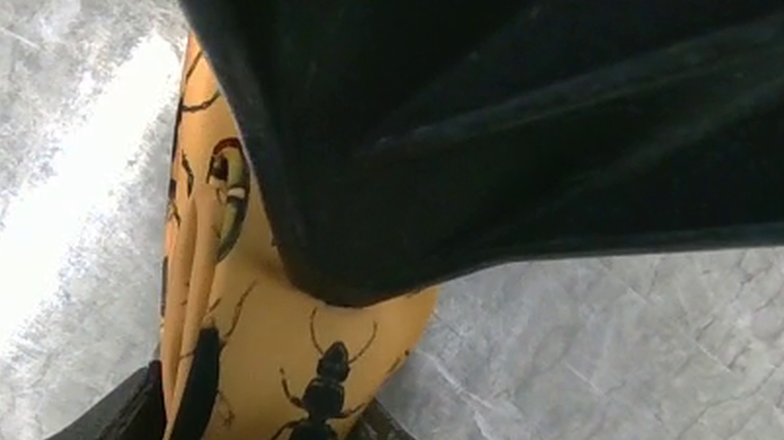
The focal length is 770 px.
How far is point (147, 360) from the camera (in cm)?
15.1
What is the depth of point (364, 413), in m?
0.118
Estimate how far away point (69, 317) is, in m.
0.149
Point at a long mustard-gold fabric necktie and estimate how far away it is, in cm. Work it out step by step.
Location: (270, 370)
Edges: (163, 310), (419, 335)
Size in pixels = sqrt((419 - 163)^2 + (335 - 310)^2) = 257 px
Physical size: about 3.9 cm
Depth = focal length * physical size / size in pixels = 770 * 3.9 / 257 = 11.7 cm
